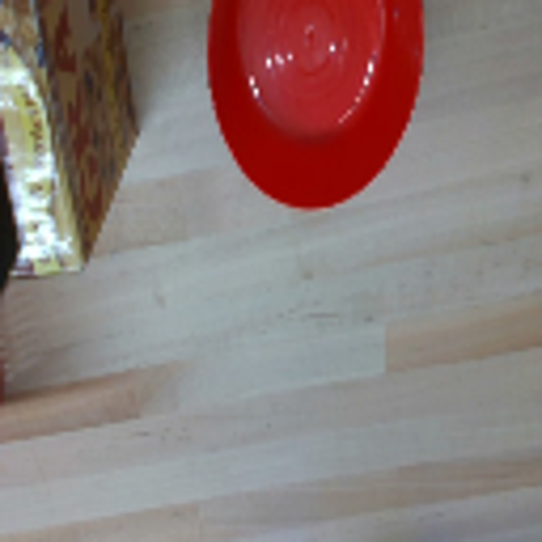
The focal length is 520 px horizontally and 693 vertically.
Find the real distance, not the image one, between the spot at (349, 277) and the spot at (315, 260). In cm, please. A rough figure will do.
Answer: roughly 3 cm
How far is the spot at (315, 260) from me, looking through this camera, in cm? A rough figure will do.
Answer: Depth: 37 cm.
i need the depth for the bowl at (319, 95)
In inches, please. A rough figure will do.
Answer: Maybe 13 in.
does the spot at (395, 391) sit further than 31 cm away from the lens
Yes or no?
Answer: yes
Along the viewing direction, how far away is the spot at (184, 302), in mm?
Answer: Somewhere near 381 mm.
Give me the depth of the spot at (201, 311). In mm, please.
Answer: Roughly 383 mm from the viewpoint.
